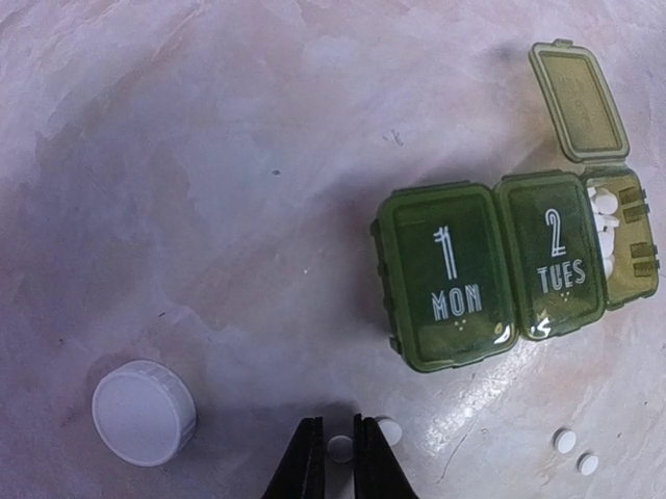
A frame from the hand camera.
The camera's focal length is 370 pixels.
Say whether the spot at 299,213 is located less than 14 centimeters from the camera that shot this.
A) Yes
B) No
A
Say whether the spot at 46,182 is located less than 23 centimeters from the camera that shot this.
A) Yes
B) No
A
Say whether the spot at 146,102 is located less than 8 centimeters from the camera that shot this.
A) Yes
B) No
B
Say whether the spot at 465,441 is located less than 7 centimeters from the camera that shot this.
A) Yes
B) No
B
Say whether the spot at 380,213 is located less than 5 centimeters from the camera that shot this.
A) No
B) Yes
A
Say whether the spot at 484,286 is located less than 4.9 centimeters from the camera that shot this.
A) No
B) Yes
A
